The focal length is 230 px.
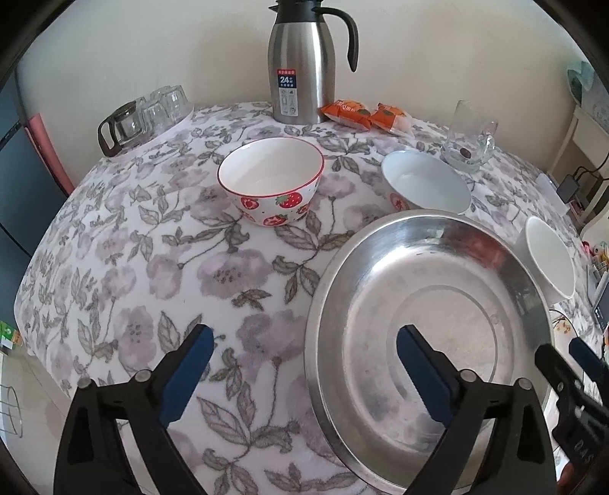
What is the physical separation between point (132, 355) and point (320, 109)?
47.0 centimetres

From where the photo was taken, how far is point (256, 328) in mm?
197

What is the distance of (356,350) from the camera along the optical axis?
15.7cm

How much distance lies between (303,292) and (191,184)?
0.237m

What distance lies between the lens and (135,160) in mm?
376

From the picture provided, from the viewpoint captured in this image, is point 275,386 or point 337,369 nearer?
point 337,369

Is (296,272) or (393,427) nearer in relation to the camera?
(393,427)

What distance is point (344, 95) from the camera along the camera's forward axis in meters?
0.446

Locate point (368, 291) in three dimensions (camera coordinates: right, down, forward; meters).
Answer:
(0.052, 0.024, 0.181)

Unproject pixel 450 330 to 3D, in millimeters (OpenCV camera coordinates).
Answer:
(122, 57, 161)

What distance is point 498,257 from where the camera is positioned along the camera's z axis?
6.63 inches

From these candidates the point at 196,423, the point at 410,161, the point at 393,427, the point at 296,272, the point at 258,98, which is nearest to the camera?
the point at 393,427

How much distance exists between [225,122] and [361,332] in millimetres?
484

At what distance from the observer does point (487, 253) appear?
0.175 meters

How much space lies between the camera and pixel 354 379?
0.145 meters

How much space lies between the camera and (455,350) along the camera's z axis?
15.2 cm

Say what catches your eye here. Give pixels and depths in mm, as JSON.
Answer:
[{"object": "wide steel plate", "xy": [437, 304], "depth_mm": 173}, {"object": "strawberry bowl", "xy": [271, 178], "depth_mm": 293}, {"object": "steel thermos", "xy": [300, 64], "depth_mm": 290}, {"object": "pale blue bowl", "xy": [424, 182], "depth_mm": 255}]

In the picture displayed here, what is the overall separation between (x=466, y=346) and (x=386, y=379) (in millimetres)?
78
